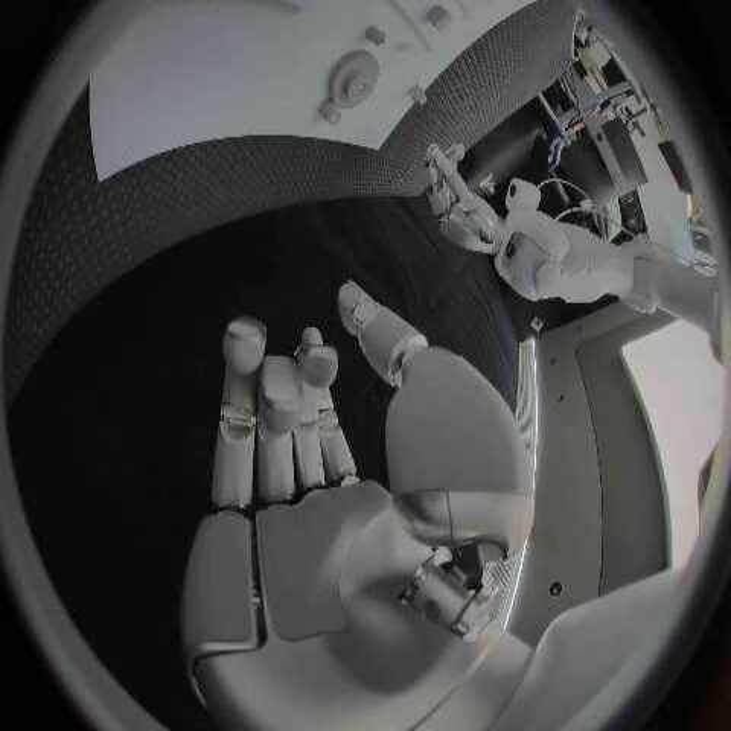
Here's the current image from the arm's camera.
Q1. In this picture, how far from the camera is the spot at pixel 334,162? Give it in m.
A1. about 0.271 m

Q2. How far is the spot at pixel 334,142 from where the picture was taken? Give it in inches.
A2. about 9.0 in

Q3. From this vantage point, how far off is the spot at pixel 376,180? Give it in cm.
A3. about 41.0 cm

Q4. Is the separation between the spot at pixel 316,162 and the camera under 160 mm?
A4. no

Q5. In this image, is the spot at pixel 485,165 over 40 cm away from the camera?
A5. yes

